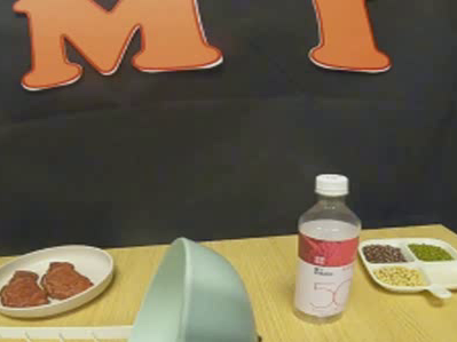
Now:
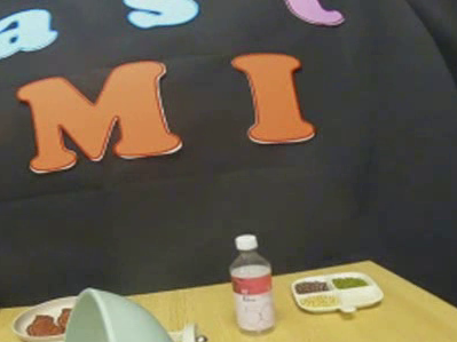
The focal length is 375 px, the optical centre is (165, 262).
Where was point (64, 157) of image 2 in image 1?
[66, 71]
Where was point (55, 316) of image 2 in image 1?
[40, 273]
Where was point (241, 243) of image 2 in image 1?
[323, 185]
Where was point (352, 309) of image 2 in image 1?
[444, 292]
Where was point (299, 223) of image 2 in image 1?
[368, 168]
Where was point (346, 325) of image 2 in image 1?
[435, 314]
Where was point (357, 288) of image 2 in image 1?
[444, 262]
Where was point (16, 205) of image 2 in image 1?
[5, 130]
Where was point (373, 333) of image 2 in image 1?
out of view
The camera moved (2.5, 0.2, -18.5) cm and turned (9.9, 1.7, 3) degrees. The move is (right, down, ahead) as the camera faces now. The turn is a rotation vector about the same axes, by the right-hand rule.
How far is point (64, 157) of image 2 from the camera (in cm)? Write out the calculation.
Match in image 1: (66, 71)
Lens distortion: too large to triangulate
Estimated depth ≈ 75.6 cm
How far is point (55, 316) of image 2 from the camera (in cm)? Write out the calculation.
Match in image 1: (40, 273)
Lens distortion: too large to triangulate
Estimated depth ≈ 73.4 cm
